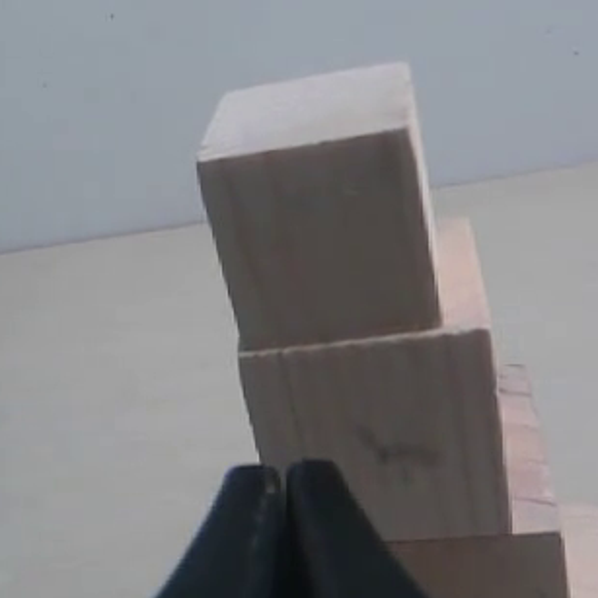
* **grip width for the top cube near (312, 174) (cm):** 3.8
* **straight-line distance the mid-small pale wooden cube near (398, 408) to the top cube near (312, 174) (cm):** 5.0
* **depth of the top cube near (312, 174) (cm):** 16.4
